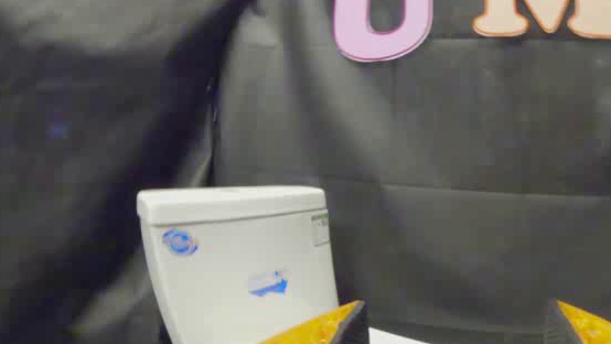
**i need the depth for pixel (315,307)**
about 616 mm

**i need the depth for the white tank located at (239,260)**
about 542 mm

**i need the depth for pixel (538,193)**
about 625 mm

